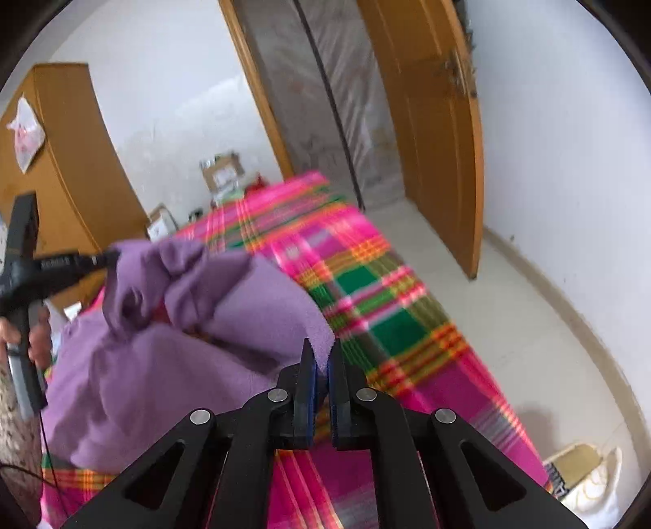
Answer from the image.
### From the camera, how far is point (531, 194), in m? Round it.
around 0.77 m

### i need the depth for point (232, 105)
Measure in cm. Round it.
around 109 cm

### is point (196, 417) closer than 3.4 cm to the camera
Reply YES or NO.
NO

